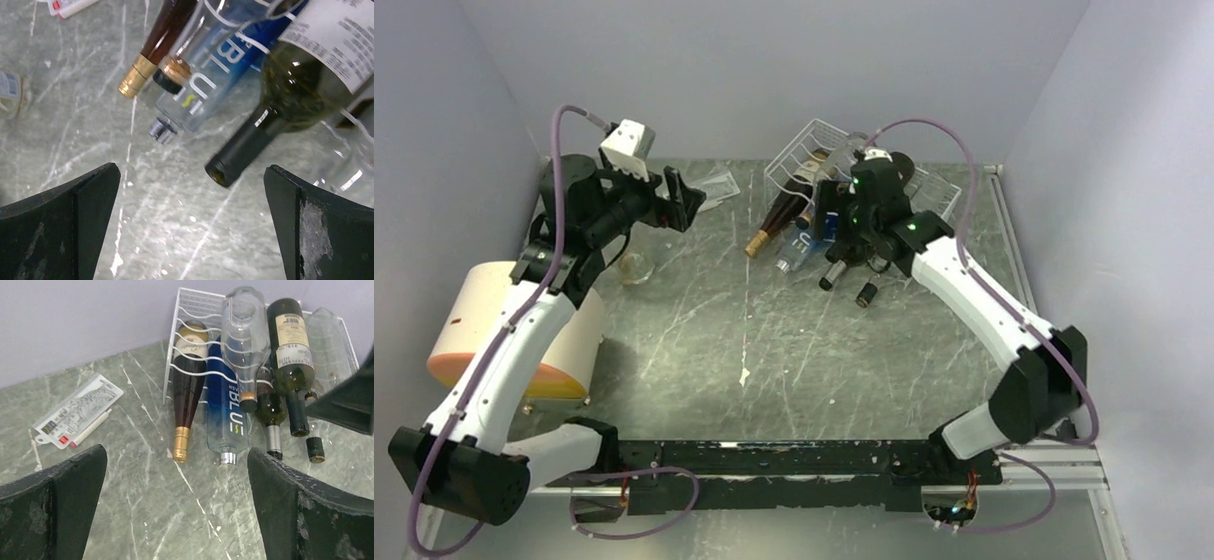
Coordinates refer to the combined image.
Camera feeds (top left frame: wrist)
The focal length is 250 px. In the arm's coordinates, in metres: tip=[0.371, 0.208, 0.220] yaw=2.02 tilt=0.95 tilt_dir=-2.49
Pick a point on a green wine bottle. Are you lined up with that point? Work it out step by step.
Green wine bottle: pixel (299, 87)
Where the gripper would land if lowered straight down: (214, 165)
Offset right in the image ~ 0.066 m
Offset up in the image ~ 0.057 m
Image right, in the arm's axes = (cos(yaw), sin(yaw)) = (cos(2.02), sin(2.02)) = (-0.434, 0.901)
Image up, in the arm's axes = (-sin(yaw), cos(yaw)) = (-0.901, -0.434)
Move = offset right * image right + offset up * image up = 0.066 * (-0.434, 0.901) + 0.057 * (-0.901, -0.434) = (-0.080, 0.035) m
New position = tip + move = (0.371, 0.208) + (-0.080, 0.035) = (0.291, 0.243) m
Distance to move = sqrt((-0.080)**2 + 0.035**2) = 0.087 m
Lined up (within 0.02 m)? 0.087 >= 0.02, so no
